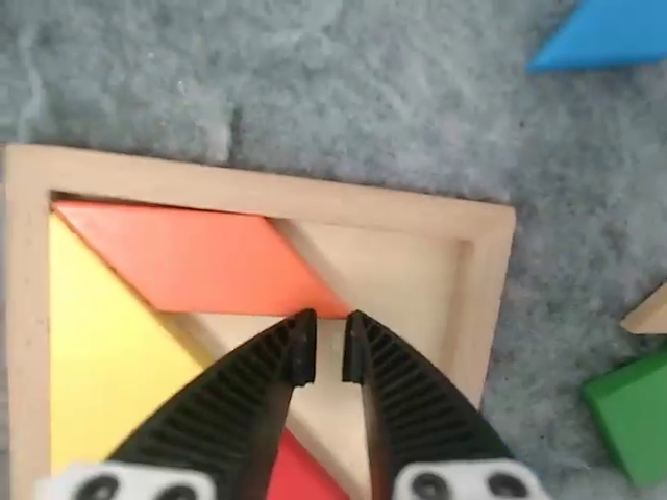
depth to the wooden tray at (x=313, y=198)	124 mm
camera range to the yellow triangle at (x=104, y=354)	130 mm
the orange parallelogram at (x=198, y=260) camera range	128 mm
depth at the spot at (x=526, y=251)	133 mm
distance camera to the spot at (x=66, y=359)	130 mm
